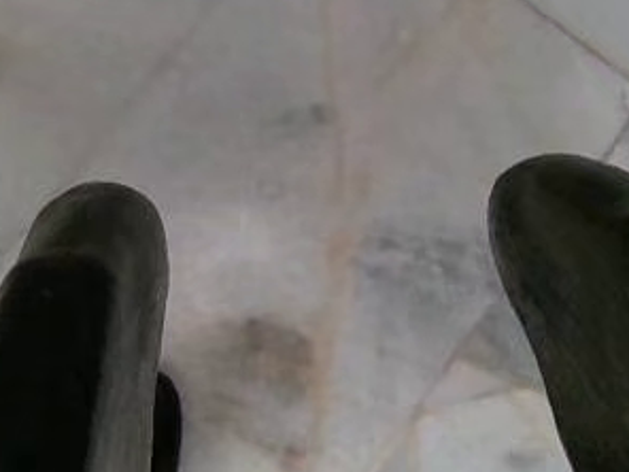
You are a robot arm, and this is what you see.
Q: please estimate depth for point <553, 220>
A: Around 3.6 in
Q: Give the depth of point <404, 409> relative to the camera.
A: Around 26.1 in
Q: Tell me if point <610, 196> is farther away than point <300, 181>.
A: No
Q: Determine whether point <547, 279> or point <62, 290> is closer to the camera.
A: Point <62, 290>
